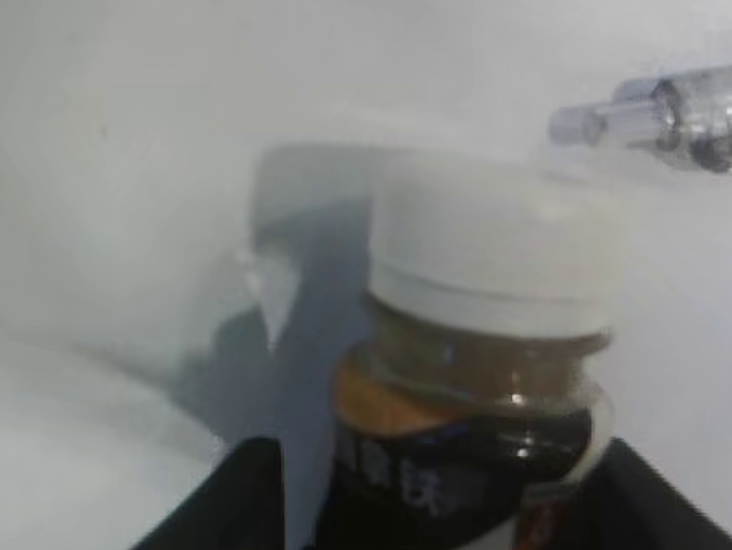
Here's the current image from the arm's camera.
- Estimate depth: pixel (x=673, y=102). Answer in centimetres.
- 11.4 centimetres.
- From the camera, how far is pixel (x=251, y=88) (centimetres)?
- 11.6 centimetres.
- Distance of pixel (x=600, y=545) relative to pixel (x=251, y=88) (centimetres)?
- 8.0 centimetres.
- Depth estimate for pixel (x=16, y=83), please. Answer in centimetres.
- 11.4 centimetres.
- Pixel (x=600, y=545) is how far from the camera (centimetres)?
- 10.4 centimetres.
